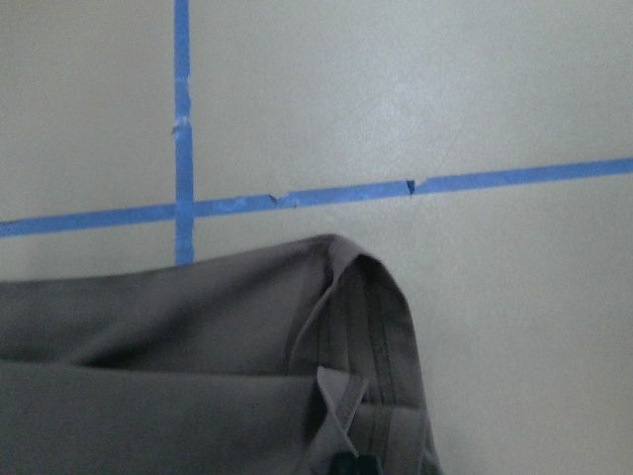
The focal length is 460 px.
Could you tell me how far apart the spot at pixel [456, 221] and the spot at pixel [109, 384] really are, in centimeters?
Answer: 19.3 cm.
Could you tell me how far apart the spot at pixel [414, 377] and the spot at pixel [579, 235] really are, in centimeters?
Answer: 12.4 cm.
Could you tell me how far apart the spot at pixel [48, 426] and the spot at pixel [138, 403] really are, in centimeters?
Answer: 3.9 cm.
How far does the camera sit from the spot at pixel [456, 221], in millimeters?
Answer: 253 mm.
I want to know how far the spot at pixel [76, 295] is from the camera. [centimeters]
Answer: 22.8 cm.
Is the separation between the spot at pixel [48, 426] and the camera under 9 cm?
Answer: No.
